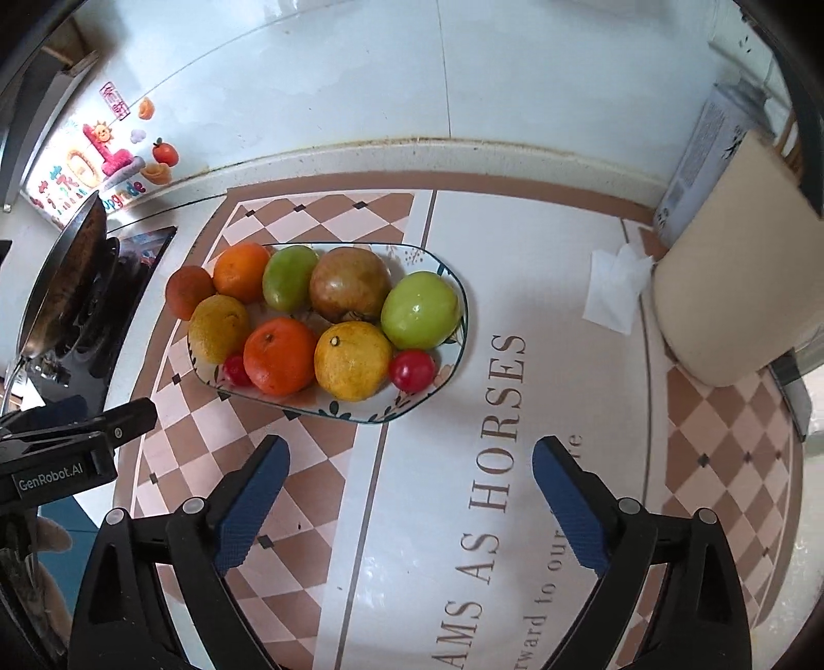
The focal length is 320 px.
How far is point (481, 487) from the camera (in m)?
0.22
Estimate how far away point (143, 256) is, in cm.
38.7
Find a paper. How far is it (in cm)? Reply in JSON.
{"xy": [619, 278], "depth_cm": 23.7}
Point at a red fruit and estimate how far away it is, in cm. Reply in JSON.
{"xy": [413, 368], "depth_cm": 21.6}
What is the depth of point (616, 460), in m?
0.21
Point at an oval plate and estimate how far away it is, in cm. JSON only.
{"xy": [390, 403], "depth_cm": 23.1}
